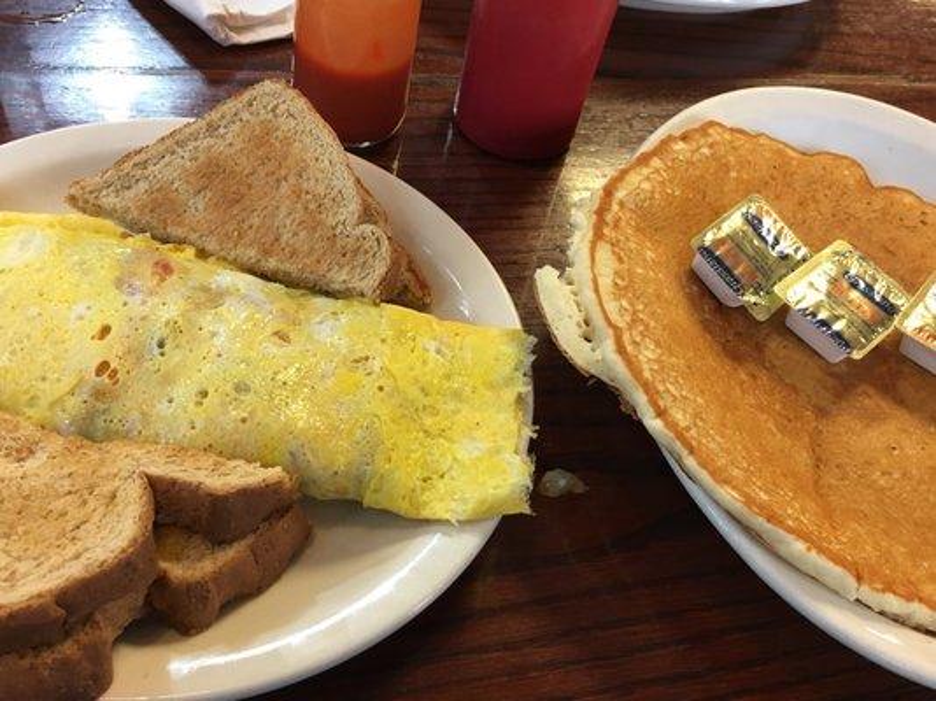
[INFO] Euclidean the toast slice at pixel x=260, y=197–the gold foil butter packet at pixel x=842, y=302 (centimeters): 21.3
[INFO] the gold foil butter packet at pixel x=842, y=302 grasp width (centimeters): 3.9
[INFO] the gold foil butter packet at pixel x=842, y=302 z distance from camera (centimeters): 51.7
